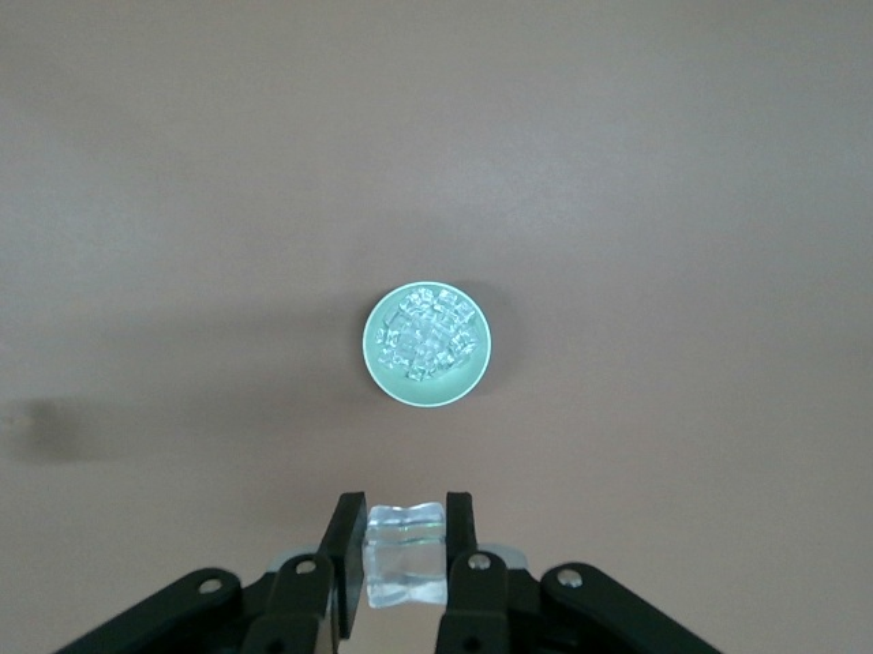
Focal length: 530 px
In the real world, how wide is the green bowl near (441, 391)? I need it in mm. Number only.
135

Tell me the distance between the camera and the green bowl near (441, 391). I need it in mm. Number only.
578

